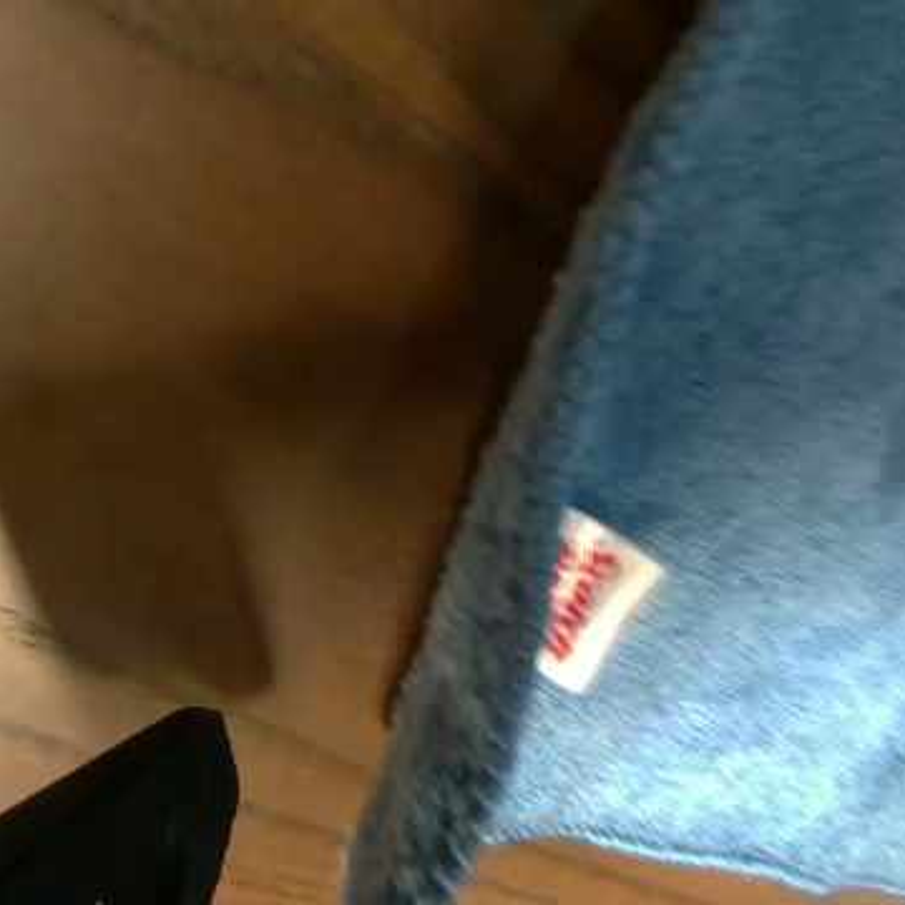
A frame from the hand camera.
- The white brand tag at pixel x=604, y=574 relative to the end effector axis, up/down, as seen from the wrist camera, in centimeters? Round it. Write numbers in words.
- up by one centimetre
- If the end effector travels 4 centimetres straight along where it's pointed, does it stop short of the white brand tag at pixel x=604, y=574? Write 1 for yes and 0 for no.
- 0
